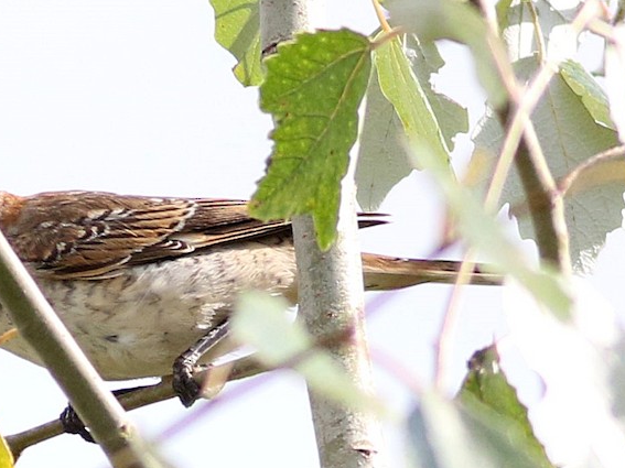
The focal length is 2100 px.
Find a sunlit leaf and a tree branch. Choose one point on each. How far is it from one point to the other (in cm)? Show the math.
Sunlit leaf: pixel (311, 124), depth ≈ 53.1 cm
Tree branch: pixel (32, 319), depth ≈ 58.0 cm
Offset in the image plane ≈ 8.8 cm
Depth offset = 58.0 − 53.1 = 4.9 cm
Distance = √(offset in the image plane² + depth offset²) = √(8.8² + 4.9²) = 10.1 cm
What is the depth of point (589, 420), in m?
0.43
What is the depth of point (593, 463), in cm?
42.2
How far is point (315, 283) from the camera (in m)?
0.70
